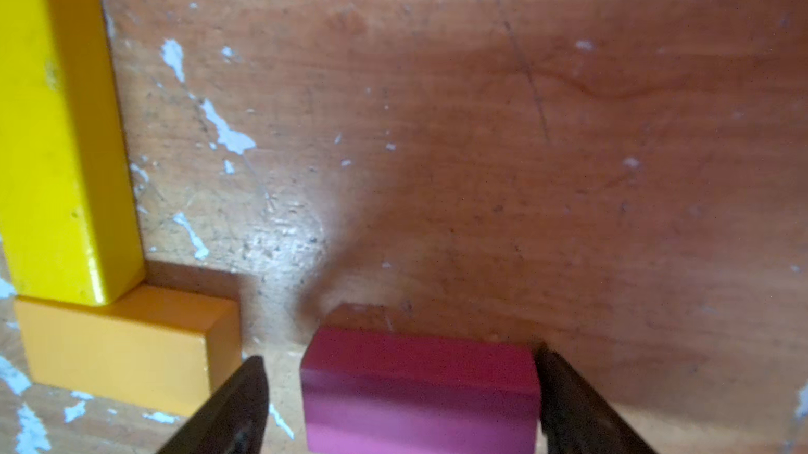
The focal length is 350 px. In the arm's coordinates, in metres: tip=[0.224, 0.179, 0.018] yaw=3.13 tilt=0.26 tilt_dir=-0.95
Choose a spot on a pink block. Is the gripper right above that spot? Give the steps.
Pink block: at (417, 400)
Spot straight below the gripper: (405, 374)
Offset right in the picture: about 0.004 m
Offset up in the picture: about 0.001 m
Picture right, in the arm's axes = (cos(yaw), sin(yaw)) = (cos(3.13), sin(3.13)) = (-1.000, 0.012)
Picture up, in the arm's axes = (-sin(yaw), cos(yaw)) = (-0.012, -1.000)
Move = offset right * picture right + offset up * picture up = 0.004 * (-1.000, 0.012) + 0.001 * (-0.012, -1.000) = (-0.004, -0.001) m
New position = tip + move = (0.224, 0.179) + (-0.004, -0.001) = (0.220, 0.178) m
Length of the move = sqrt((-0.004)^2 + (-0.001)^2) = 0.004 m
Lined up (within 0.02 m)? 0.004 < 0.02, so yes
